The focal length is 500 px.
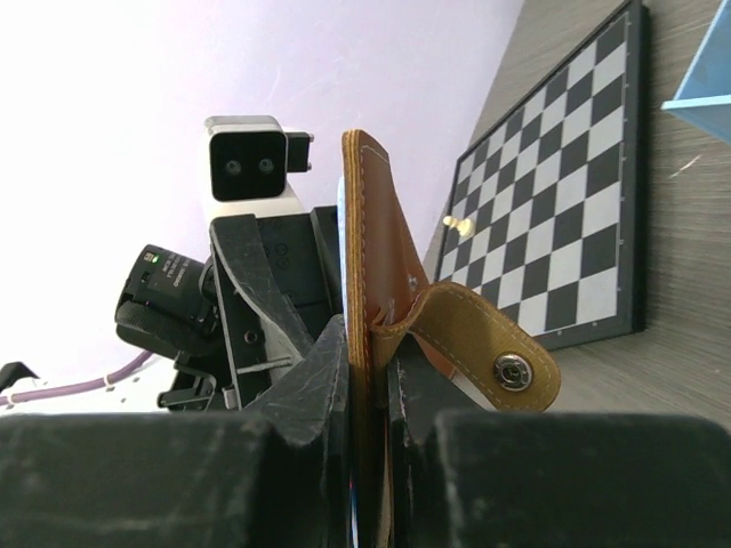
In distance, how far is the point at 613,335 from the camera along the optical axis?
0.31 metres

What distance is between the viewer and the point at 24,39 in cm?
67.3

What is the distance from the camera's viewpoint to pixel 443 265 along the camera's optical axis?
612mm

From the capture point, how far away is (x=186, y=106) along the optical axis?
72.5cm

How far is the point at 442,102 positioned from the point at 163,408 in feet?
2.08

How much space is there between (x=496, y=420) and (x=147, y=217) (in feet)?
2.58

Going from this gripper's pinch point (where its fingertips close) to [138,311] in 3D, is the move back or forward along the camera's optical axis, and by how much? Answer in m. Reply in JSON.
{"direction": "forward", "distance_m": 0.162}

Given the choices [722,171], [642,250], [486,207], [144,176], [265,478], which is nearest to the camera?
[265,478]

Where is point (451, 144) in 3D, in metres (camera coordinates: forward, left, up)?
(0.807, -0.142, 0.213)

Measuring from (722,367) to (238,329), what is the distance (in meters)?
0.26

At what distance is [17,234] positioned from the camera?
0.71m

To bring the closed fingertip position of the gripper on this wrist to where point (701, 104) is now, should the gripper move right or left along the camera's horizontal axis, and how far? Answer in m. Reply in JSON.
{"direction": "right", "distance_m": 0.163}

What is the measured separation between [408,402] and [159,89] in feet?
2.48

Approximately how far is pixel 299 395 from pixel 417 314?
47 mm

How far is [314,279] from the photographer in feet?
0.84

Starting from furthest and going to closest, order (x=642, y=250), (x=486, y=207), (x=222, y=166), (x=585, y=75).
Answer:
(x=486, y=207) > (x=585, y=75) > (x=642, y=250) > (x=222, y=166)

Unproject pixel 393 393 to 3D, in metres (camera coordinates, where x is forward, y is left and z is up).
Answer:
(0.089, -0.005, -0.022)

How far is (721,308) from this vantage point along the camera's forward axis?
271mm

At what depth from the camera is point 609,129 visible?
389 mm

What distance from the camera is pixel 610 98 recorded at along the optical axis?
0.40 m

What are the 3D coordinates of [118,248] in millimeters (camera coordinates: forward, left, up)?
(738, 365, 38)

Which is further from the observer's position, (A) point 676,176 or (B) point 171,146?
(B) point 171,146

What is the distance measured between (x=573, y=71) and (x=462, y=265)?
22.9 centimetres

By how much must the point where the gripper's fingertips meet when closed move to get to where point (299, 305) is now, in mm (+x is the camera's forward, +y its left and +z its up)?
(100, 35, 2)

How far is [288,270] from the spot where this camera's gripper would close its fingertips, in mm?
115

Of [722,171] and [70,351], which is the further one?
[70,351]

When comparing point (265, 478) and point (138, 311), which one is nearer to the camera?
point (265, 478)
